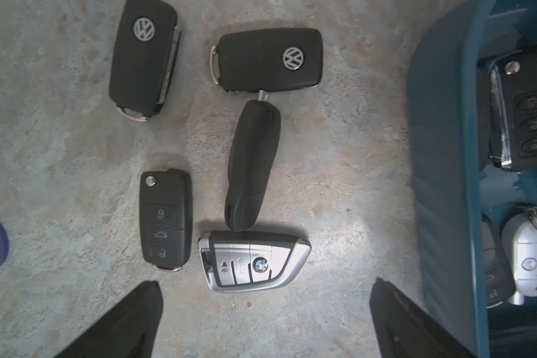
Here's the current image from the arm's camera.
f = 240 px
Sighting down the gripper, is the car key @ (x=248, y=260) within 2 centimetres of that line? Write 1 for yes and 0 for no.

0

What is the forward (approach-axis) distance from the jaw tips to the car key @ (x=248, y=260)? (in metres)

0.051 metres.

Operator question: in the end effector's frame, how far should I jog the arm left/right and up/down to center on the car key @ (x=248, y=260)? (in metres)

Left: 0.013 metres, down: 0.045 metres.

